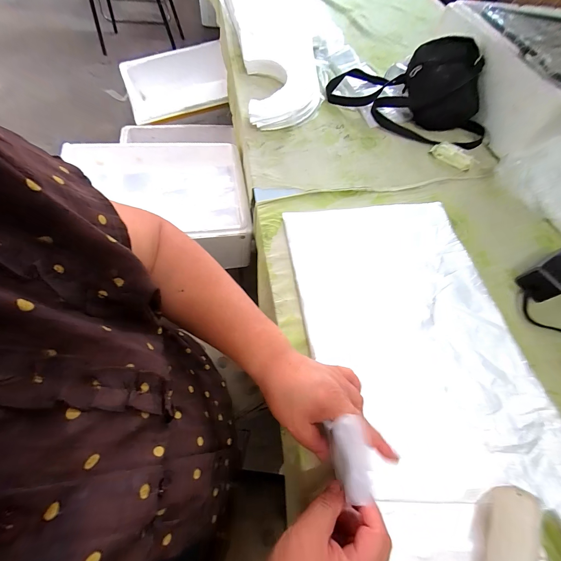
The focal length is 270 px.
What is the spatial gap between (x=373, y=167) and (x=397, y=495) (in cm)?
55.8

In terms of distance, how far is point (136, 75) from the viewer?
53.71 inches

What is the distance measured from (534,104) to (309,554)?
80.8cm

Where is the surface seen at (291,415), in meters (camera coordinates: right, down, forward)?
(0.011, 0.143, 0.286)

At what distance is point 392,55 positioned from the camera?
81.1 centimetres

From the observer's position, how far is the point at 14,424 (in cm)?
13.8

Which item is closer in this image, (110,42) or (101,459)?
(101,459)

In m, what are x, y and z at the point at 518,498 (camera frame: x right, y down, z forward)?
(0.249, 0.228, 0.283)

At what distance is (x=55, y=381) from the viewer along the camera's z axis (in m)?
0.154

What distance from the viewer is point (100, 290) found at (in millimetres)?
199

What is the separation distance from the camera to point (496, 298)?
0.452 meters

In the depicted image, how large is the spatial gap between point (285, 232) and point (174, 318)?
0.247 metres

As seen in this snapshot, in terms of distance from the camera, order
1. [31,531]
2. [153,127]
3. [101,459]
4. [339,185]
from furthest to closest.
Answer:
1. [153,127]
2. [339,185]
3. [101,459]
4. [31,531]

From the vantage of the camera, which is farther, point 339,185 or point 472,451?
point 339,185

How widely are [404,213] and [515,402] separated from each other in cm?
33.5

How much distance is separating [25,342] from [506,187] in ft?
2.506

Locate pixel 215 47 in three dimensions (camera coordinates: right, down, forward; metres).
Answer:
(-0.324, -1.157, 1.336)

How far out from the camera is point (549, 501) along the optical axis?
1.009 ft

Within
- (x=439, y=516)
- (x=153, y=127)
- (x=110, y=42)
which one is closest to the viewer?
(x=439, y=516)

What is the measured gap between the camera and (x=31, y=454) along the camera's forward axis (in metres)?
0.140

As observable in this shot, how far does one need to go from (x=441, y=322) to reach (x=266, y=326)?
0.277 meters

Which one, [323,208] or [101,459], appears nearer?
[101,459]

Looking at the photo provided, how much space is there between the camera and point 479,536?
0.288m
